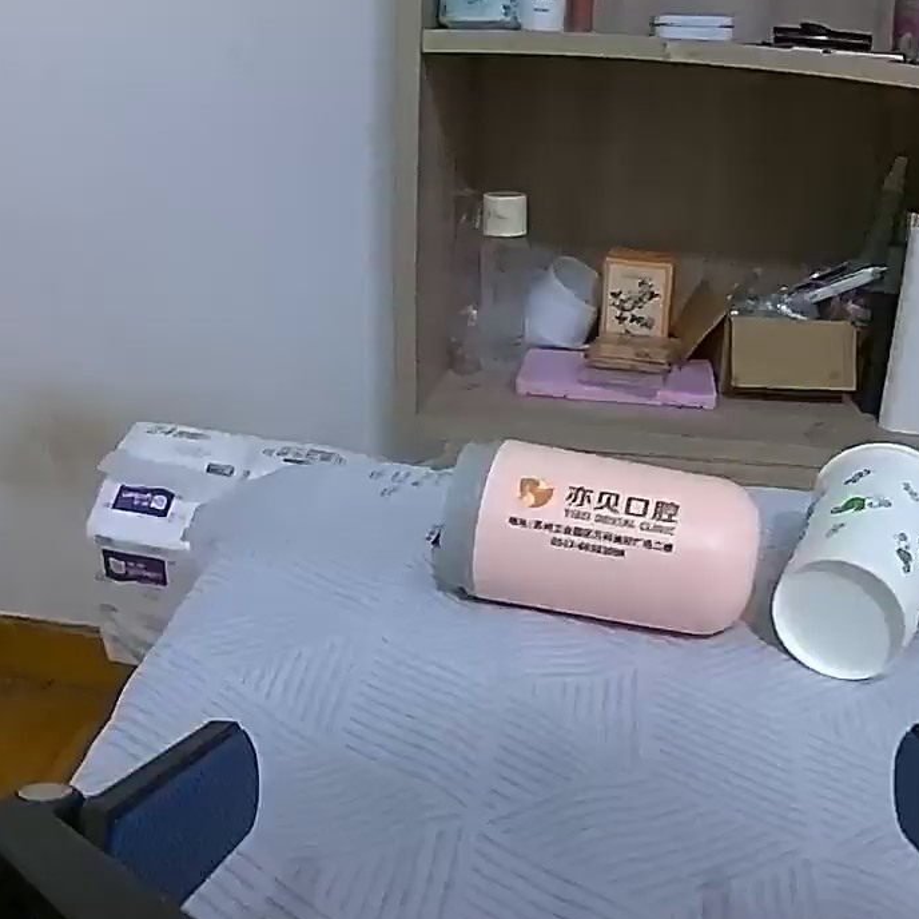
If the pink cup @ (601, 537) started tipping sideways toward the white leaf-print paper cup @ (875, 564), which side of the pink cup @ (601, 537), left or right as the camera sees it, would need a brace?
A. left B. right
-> B.
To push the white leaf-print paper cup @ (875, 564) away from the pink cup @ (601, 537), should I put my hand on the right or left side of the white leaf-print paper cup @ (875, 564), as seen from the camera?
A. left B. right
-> A.
